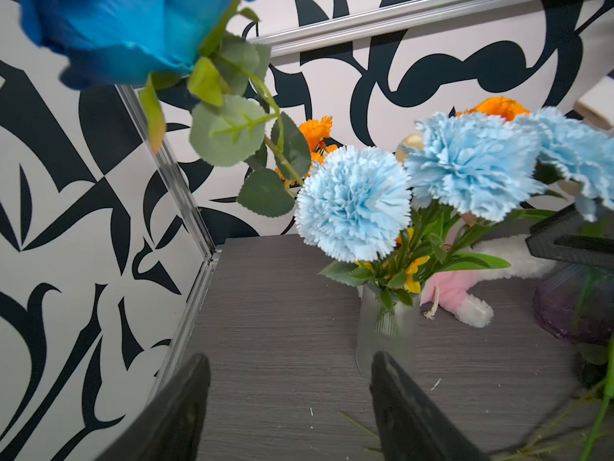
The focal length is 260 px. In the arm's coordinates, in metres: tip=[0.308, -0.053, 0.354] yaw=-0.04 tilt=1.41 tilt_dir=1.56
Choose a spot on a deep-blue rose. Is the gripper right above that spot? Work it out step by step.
Deep-blue rose: pixel (121, 39)
Spot straight below the gripper: below the picture
Error right in the picture ≈ -0.034 m
Error up in the picture ≈ 0.047 m
Picture right, in the arm's axes = (cos(yaw), sin(yaw)) = (cos(-0.04), sin(-0.04)) = (0.999, -0.040)
Picture up, in the arm's axes = (-sin(yaw), cos(yaw)) = (0.040, 0.999)
Move = error right × picture right + error up × picture up = -0.034 × (0.999, -0.040) + 0.047 × (0.040, 0.999) = (-0.032, 0.048) m
New position = tip + move = (0.308, -0.053) + (-0.032, 0.048) = (0.276, -0.005) m
Length of the move = √((-0.032)² + 0.048²) = 0.058 m
Lined up (within 0.02 m)? 0.058 ≥ 0.02, so no
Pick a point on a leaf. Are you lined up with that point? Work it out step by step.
Leaf: pixel (264, 196)
Spot straight below the gripper: below the picture
Error right in the picture ≈ -0.007 m
Error up in the picture ≈ 0.077 m
Picture right, in the arm's axes = (cos(yaw), sin(yaw)) = (cos(-0.04), sin(-0.04)) = (0.999, -0.040)
Picture up, in the arm's axes = (-sin(yaw), cos(yaw)) = (0.040, 0.999)
Move = error right × picture right + error up × picture up = -0.007 × (0.999, -0.040) + 0.077 × (0.040, 0.999) = (-0.004, 0.077) m
New position = tip + move = (0.308, -0.053) + (-0.004, 0.077) = (0.304, 0.024) m
Length of the move = √((-0.004)² + 0.077²) = 0.077 m
Lined up (within 0.02 m)? 0.077 ≥ 0.02, so no
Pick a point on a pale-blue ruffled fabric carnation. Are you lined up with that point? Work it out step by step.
Pale-blue ruffled fabric carnation: pixel (353, 208)
Spot straight below the gripper: below the picture
Error right in the picture ≈ 0.041 m
Error up in the picture ≈ 0.073 m
Picture right, in the arm's axes = (cos(yaw), sin(yaw)) = (cos(-0.04), sin(-0.04)) = (0.999, -0.040)
Picture up, in the arm's axes = (-sin(yaw), cos(yaw)) = (0.040, 0.999)
Move = error right × picture right + error up × picture up = 0.041 × (0.999, -0.040) + 0.073 × (0.040, 0.999) = (0.044, 0.071) m
New position = tip + move = (0.308, -0.053) + (0.044, 0.071) = (0.352, 0.018) m
Length of the move = √(0.044² + 0.071²) = 0.084 m
Lined up (within 0.02 m)? 0.084 ≥ 0.02, so no
